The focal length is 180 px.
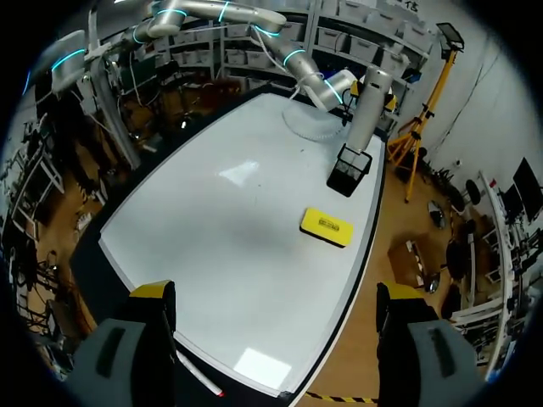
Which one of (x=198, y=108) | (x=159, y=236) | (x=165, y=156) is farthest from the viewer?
(x=198, y=108)

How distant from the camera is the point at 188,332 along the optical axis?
238mm

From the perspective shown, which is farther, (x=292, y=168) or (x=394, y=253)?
(x=394, y=253)

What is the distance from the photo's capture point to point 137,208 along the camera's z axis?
0.359m

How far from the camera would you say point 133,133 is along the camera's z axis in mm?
1602

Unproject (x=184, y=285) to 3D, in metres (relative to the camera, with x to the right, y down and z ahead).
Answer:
(-0.175, 0.149, 0.287)

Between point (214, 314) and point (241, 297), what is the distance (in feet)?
0.202

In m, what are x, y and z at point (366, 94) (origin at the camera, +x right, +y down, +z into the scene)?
(0.159, -0.199, 0.240)

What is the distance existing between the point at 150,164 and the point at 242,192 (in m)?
0.317

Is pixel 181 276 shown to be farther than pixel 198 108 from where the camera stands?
No

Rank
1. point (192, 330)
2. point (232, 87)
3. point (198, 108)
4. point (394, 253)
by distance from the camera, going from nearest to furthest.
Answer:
point (192, 330), point (394, 253), point (232, 87), point (198, 108)

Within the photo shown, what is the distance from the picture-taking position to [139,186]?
393 mm

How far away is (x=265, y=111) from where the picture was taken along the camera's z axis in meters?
0.618

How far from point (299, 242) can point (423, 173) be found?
2479mm

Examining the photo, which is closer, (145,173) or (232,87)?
(145,173)

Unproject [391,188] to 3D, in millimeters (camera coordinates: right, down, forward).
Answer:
(1182, -193, 1552)

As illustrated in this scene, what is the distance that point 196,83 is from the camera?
1.998 meters

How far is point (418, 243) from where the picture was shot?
1154 mm

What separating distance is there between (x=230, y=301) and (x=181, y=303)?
0.321 feet

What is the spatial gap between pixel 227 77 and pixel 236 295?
265.8 centimetres

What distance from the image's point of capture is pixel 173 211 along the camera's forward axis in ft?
1.205

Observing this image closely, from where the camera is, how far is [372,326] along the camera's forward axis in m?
0.881

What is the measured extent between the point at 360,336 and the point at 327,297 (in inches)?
38.54
